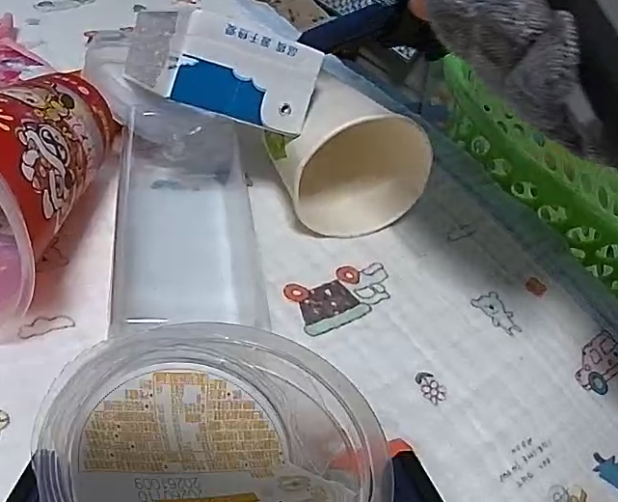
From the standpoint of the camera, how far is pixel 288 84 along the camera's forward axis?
0.253m

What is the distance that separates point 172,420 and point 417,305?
0.576ft

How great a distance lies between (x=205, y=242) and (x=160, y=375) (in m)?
0.151

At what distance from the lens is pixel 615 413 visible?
0.834 ft

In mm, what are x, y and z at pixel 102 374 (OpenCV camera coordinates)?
(-42, 25, 115)

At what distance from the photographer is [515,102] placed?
0.181 m

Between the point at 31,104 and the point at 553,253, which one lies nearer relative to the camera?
the point at 31,104

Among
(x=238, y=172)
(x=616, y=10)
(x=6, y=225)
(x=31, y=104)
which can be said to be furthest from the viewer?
(x=238, y=172)

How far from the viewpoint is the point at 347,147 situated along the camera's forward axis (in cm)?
27.6

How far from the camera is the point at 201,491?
0.107 meters

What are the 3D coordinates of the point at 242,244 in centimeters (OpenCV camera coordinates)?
(-3.1, -0.3, 27.4)

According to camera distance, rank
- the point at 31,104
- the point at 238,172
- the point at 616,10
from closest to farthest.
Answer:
the point at 616,10
the point at 31,104
the point at 238,172

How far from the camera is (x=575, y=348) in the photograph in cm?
28.0

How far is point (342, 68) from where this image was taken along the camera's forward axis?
449 millimetres

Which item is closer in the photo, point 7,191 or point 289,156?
point 7,191

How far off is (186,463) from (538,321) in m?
0.226

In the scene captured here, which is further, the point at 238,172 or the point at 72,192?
the point at 238,172

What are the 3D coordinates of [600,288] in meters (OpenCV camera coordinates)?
(0.172, 0.018, 0.319)

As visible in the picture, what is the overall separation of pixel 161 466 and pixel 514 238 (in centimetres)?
27.4

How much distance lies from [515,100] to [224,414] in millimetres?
133

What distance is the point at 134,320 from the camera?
0.744ft

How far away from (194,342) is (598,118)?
5.14 inches

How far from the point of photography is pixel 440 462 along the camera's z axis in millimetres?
213
